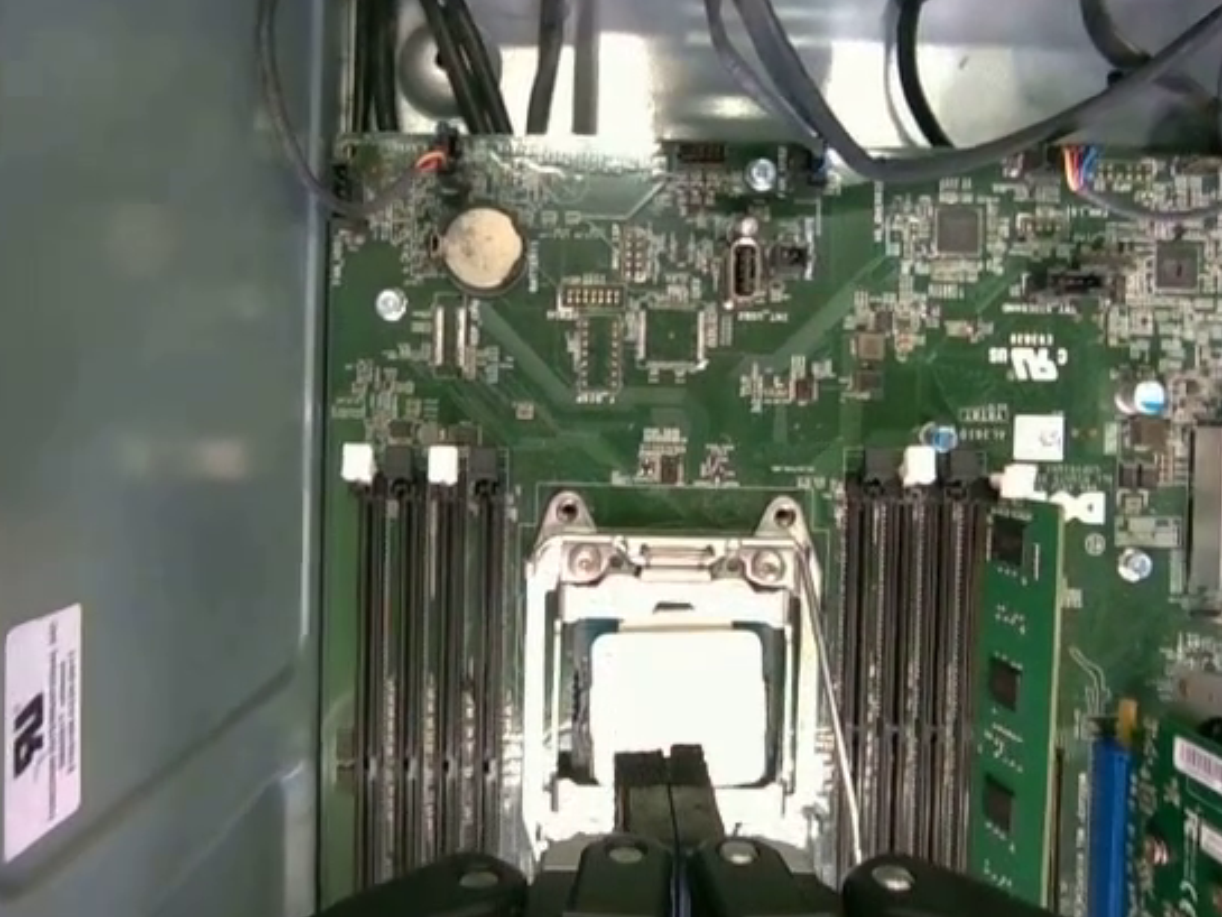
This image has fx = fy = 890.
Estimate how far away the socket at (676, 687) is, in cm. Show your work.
Physical size ≈ 7.9 cm
Edge pixels: (525, 687), (835, 687)
Size in pixels = 835 − 525 = 310 px
Depth = focal length × physical size ÷ size in pixels = 890 × 7.9 ÷ 310 = 22.7 cm
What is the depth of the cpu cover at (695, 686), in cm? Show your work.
Physical size ≈ 8.0 cm
Edge pixels: (525, 686), (837, 686)
Size in pixels = 837 − 525 = 312 px
Depth = focal length × physical size ÷ size in pixels = 890 × 8.0 ÷ 312 = 22.8 cm
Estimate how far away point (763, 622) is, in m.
0.225
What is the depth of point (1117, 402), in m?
0.230
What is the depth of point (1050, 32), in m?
0.243
